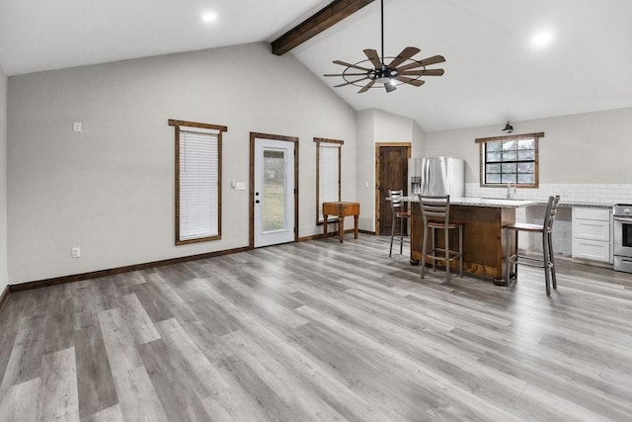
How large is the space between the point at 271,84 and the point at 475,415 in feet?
19.1

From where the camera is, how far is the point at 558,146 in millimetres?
5809

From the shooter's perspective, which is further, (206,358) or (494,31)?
(494,31)

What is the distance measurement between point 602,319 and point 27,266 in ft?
19.6

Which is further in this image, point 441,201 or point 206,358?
point 441,201

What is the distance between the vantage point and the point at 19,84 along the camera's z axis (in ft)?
12.1

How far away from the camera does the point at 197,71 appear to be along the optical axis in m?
5.11

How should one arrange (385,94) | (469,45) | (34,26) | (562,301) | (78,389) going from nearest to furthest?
(78,389)
(34,26)
(562,301)
(469,45)
(385,94)

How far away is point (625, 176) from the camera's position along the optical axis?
5.12 meters

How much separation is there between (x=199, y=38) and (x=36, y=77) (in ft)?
6.47

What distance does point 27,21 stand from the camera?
2.57 m

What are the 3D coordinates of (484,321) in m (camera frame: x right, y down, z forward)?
(1.49, 0.98, 2.89)

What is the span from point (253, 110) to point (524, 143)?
5173 millimetres

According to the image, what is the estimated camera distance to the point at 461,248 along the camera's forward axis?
4.11 metres

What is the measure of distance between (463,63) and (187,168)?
4.65 m

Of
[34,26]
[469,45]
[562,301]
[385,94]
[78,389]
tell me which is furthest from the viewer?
[385,94]

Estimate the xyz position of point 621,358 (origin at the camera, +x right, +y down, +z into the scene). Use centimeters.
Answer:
(214, 103, 229)

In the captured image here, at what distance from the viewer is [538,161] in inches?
239

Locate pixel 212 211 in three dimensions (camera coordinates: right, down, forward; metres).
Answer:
(-1.70, 0.00, 5.39)

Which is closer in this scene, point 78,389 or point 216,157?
point 78,389

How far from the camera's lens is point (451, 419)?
67.4 inches

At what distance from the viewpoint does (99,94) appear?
4.21m

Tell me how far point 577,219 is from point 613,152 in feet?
4.37
